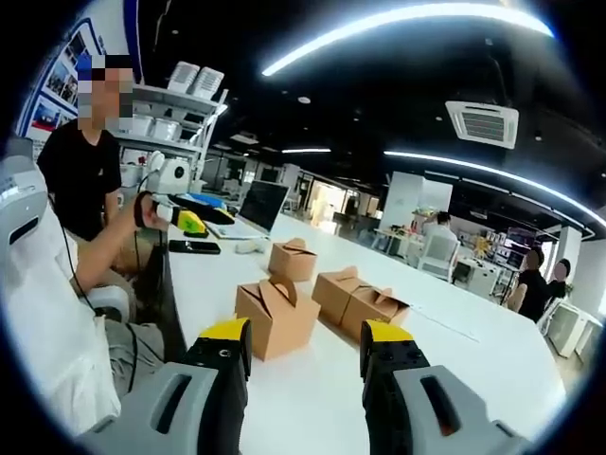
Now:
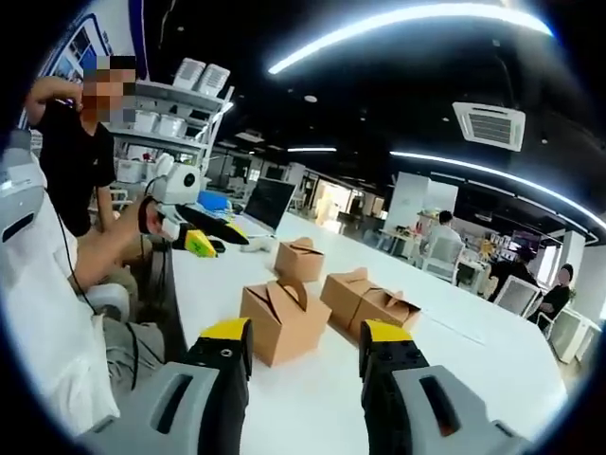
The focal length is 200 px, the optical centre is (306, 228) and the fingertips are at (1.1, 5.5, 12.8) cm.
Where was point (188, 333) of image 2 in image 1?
[187, 331]
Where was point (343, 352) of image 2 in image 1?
[334, 347]
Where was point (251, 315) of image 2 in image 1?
[247, 313]
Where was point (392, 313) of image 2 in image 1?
[381, 309]
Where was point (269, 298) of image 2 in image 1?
[261, 295]
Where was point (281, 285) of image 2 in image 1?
[272, 283]
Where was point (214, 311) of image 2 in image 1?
[211, 310]
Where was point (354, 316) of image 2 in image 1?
[344, 312]
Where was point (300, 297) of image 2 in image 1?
[290, 294]
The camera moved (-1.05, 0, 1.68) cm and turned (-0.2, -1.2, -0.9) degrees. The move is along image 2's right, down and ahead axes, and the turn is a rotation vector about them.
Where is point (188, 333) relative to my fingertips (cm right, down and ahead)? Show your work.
Same point in image 1: (187, 331)
Lens distortion: too large to triangulate
Estimated depth ≈ 23.1 cm
Right of the camera ≈ -17.6 cm
Down from the camera ≈ 15.7 cm
From the fingertips = (right, down, depth) - fingertips = (-17.6, 15.7, 23.1) - (1.1, 5.5, 12.8) = (-18.7, 10.2, 10.3) cm
If I closed now, would that point be between the fingertips? no
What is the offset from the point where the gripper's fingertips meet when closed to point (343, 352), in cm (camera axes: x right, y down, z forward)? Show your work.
Same point in image 1: (334, 347)
Lens distortion: too large to triangulate
Estimated depth ≈ 28.8 cm
Right of the camera ≈ 6.3 cm
Down from the camera ≈ 21.0 cm
From the fingertips = (right, down, depth) - fingertips = (6.3, 21.0, 28.8) - (1.1, 5.5, 12.8) = (5.2, 15.5, 16.0) cm
If I closed now, would that point be between the fingertips? no
